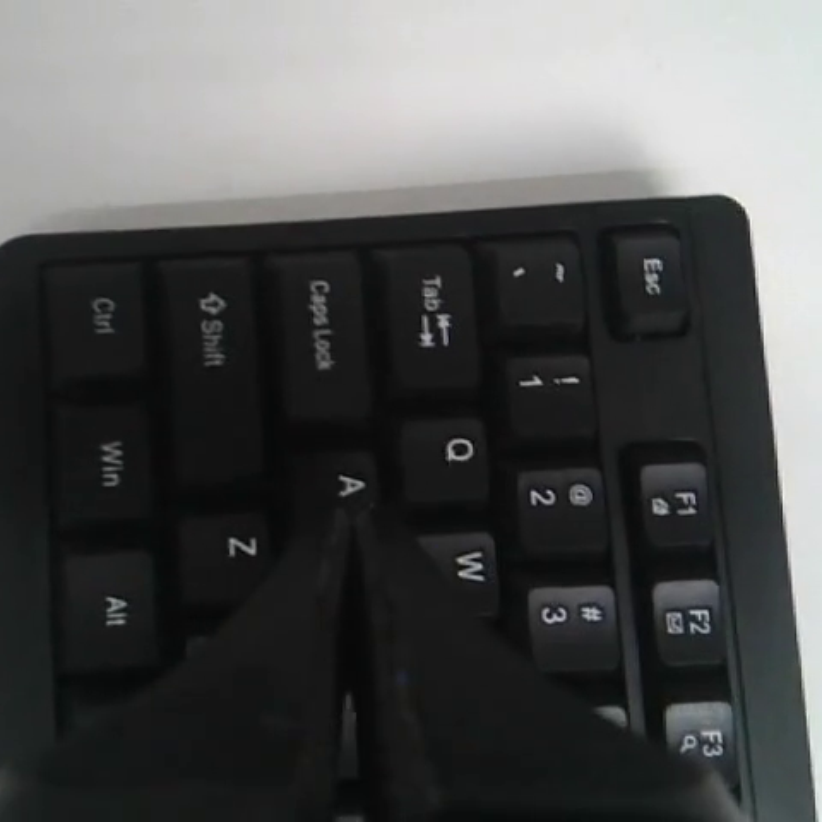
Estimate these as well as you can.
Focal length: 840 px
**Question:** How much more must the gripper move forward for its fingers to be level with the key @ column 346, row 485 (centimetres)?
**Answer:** 2.6 centimeters.

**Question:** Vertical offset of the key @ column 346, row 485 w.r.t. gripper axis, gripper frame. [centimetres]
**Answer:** 0.7 centimeters up.

